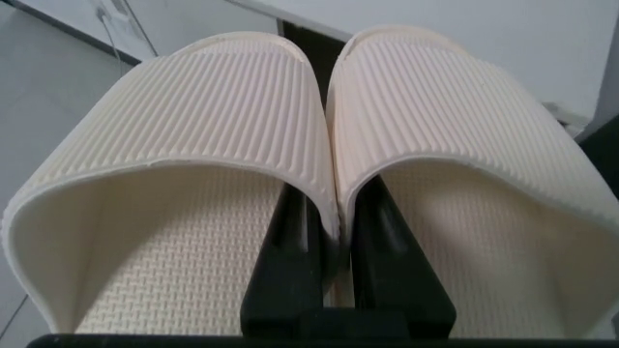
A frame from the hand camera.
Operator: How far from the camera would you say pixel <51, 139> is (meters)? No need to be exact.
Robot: Looks like 1.17 m.
